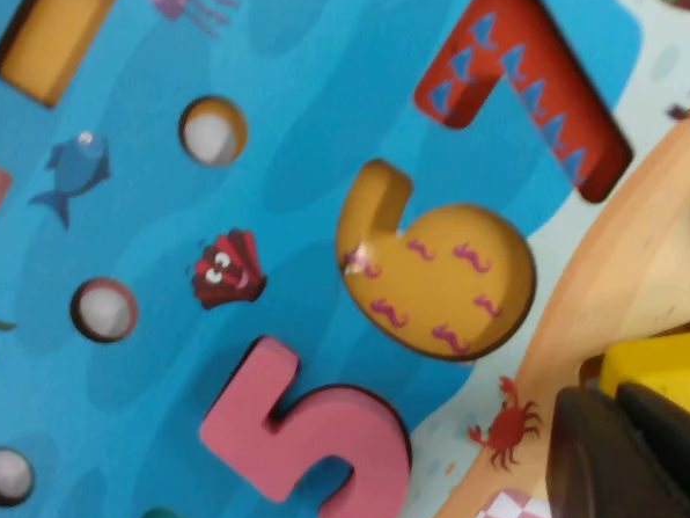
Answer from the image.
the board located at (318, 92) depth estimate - 132 mm
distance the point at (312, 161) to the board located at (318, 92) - 13 mm
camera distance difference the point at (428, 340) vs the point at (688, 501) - 63 mm
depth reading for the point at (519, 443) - 140 mm
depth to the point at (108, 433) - 141 mm
